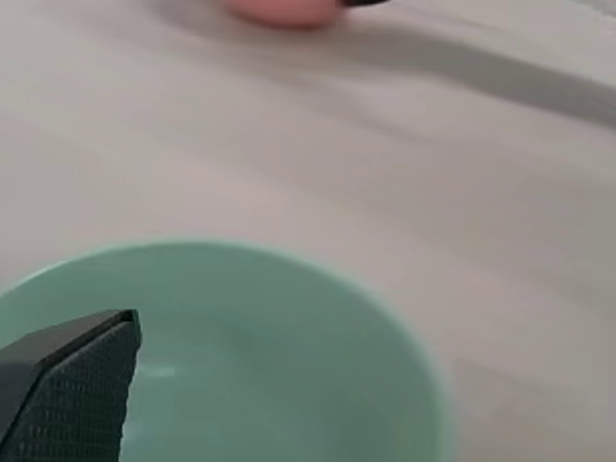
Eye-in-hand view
Depth estimate for the green bowl located at <193, 442>, please. Reply in plain English.
=> As far as I can tell, the green bowl located at <193, 442> is 9.4 in from the camera.
How far off is the surface at <79, 336> from whoever took this picture? Reply in plain English.
=> In camera coordinates, the surface at <79, 336> has a depth of 3.4 in.
Measure the surface at <434, 424> to the green bowl located at <193, 442>, straight line. Reply in plain English.
=> The distance from the surface at <434, 424> to the green bowl located at <193, 442> is 3.1 in.
From the camera's point of view, is the surface at <394, 380> or the surface at <416, 229> farther away? Reply in plain English.
=> Of the surface at <416, 229> and the surface at <394, 380>, the more distant from the viewpoint is the surface at <416, 229>.
